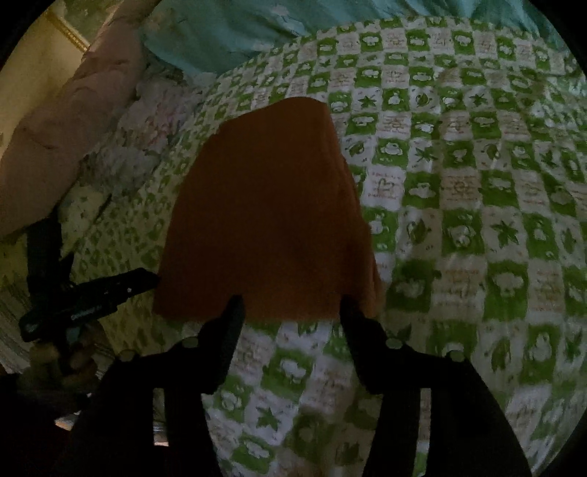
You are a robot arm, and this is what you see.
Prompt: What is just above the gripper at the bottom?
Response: It is a piece of rust-brown fabric.

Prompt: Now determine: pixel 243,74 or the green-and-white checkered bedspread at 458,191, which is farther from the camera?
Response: pixel 243,74

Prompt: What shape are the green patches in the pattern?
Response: The green patches are roughly square.

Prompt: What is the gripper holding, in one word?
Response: Nothing

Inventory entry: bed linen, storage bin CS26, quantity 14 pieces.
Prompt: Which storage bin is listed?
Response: The storage bin listed is CS26.

